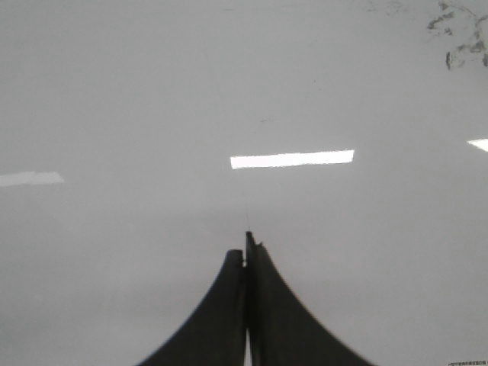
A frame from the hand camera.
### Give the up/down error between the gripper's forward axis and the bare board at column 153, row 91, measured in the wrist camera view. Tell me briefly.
Looks like 0.023 meters up.

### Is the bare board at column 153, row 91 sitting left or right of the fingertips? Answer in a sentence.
I'd say left.

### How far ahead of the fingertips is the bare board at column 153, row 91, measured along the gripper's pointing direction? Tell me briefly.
0.236 meters in the pointing direction.

